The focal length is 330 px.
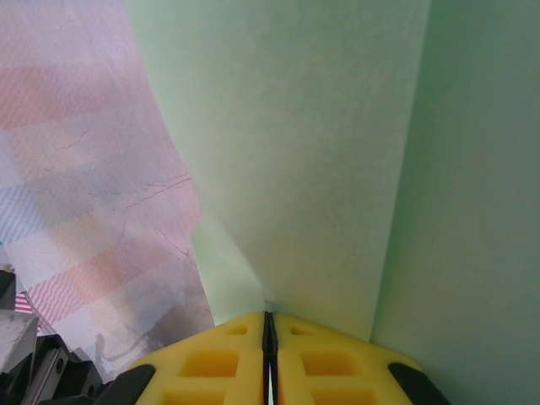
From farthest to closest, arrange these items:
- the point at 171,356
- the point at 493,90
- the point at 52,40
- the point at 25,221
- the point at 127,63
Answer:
the point at 25,221, the point at 52,40, the point at 127,63, the point at 171,356, the point at 493,90

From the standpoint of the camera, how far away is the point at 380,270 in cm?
6.3

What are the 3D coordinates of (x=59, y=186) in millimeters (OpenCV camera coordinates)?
(-113, -9, 181)

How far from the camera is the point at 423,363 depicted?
65 mm

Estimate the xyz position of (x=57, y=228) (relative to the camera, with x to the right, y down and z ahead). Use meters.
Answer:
(-0.139, 0.016, 0.219)

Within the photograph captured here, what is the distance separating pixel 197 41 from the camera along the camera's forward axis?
0.225 feet

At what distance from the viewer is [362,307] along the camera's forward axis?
69 millimetres

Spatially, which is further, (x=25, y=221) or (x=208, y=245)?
(x=25, y=221)

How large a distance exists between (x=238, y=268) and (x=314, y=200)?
37 mm

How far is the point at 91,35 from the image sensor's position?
0.098 metres

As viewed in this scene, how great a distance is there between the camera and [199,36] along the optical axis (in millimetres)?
68

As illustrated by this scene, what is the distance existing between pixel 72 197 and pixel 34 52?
7.0 centimetres

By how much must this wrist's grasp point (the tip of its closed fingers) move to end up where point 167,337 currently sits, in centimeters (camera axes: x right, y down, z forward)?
(-4.9, 2.9, 6.6)

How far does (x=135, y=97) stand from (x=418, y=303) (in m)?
0.089

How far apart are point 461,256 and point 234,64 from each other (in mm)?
53

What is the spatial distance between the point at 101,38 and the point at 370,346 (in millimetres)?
108

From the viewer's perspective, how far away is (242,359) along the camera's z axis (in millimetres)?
65

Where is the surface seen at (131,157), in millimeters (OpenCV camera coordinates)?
(-46, -16, 112)

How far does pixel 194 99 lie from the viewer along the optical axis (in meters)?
0.076

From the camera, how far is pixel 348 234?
0.210 ft

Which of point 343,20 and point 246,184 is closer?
point 343,20

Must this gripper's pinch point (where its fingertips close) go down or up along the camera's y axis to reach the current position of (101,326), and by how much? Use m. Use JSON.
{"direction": "down", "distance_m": 0.057}

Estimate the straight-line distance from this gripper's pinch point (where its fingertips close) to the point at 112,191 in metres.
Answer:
0.086

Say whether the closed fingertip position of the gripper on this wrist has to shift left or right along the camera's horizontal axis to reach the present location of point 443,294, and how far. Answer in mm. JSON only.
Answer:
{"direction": "right", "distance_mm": 29}

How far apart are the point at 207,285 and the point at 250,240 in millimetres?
32

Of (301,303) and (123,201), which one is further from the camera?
(123,201)

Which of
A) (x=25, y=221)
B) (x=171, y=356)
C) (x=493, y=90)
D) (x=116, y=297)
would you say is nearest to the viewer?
(x=493, y=90)
